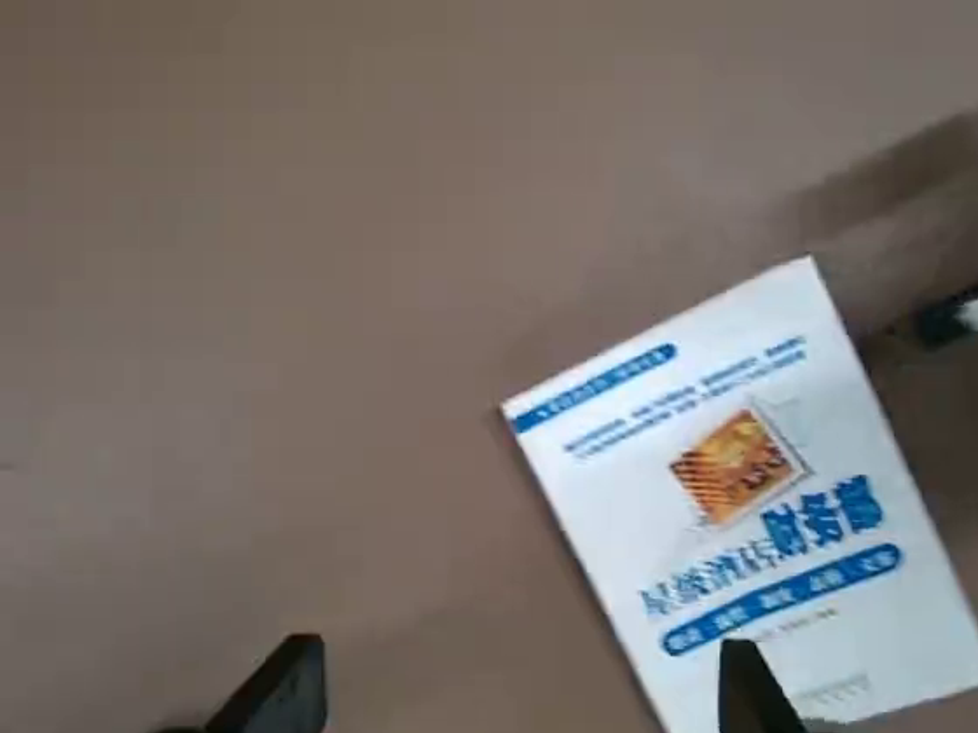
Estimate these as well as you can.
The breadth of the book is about 17.7 centimeters.
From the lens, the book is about 34.3 centimeters away.
